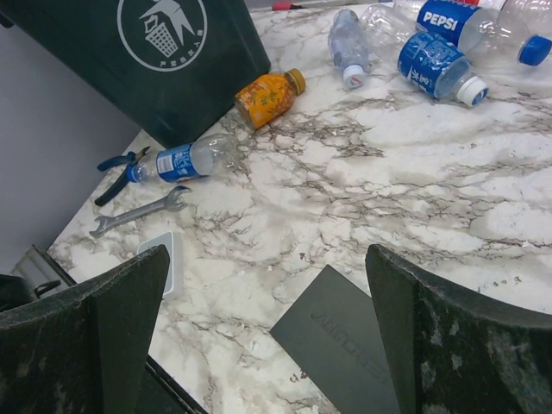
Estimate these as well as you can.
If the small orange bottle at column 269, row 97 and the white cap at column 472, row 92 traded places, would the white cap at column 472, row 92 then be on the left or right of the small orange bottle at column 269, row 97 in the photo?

left

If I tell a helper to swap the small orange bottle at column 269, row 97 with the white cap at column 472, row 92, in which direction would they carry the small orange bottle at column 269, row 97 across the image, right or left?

right

